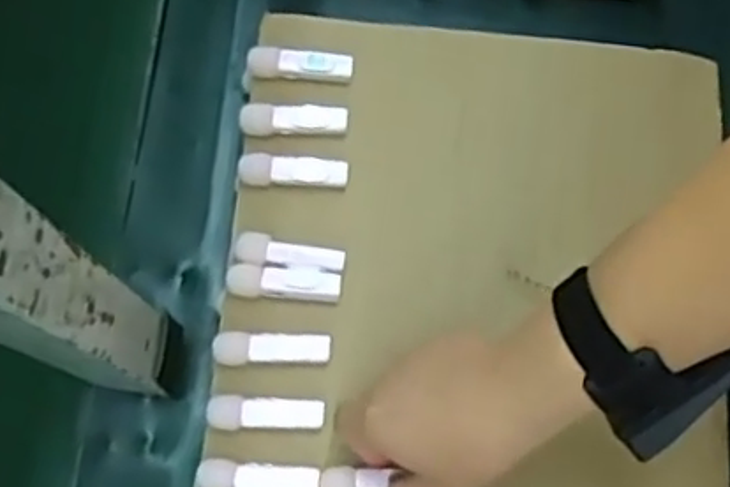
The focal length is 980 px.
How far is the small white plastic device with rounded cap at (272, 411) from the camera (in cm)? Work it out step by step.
Opposite edges: (206, 413), (326, 413)
True size across the view ≈ 6.6 cm
Apparent size = 326 − 206 = 120 px
Depth = focal length × true size ÷ apparent size = 980 × 6.6 ÷ 120 = 53.9 cm
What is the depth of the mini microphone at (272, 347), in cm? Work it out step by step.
Opposite edges: (212, 350), (331, 350)
True size across the view ≈ 6.7 cm
Apparent size = 331 − 212 = 119 px
Depth = focal length × true size ÷ apparent size = 980 × 6.7 ÷ 119 = 55.2 cm
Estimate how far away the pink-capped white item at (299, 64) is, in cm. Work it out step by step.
Opposite edges: (246, 60), (354, 68)
True size across the view ≈ 6.7 cm
Apparent size = √((354 − 246)² + (68 − 60)²) = 108 px
Depth = focal length × true size ÷ apparent size = 980 × 6.7 ÷ 108 = 60.8 cm
